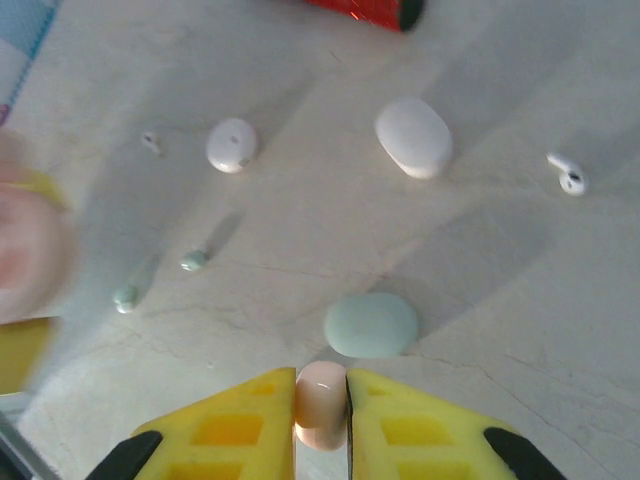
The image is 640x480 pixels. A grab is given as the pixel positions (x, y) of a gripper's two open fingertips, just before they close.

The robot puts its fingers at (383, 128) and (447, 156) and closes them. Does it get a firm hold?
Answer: No

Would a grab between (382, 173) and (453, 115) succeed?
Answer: Yes

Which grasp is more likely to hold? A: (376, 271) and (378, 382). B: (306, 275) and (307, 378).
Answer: A

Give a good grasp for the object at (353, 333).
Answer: [[373, 280], [377, 372]]

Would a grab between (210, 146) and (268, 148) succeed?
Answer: Yes

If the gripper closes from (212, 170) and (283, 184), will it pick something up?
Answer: No

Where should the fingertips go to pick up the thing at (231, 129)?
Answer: [[215, 180], [259, 118]]

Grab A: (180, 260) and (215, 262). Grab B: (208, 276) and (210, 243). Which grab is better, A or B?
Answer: A

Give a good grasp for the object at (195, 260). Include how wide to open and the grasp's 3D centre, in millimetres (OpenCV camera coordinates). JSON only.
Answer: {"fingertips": [[191, 281], [204, 240]], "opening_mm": 39, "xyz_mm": [-105, 17, 350]}

